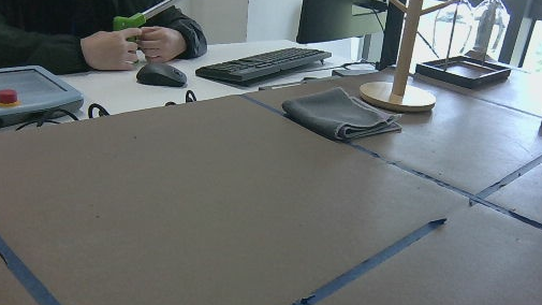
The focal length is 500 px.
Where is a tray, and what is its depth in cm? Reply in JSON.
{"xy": [463, 71], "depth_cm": 104.3}
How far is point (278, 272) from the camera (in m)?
0.376
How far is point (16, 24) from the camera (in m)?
1.152
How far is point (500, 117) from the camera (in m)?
0.821
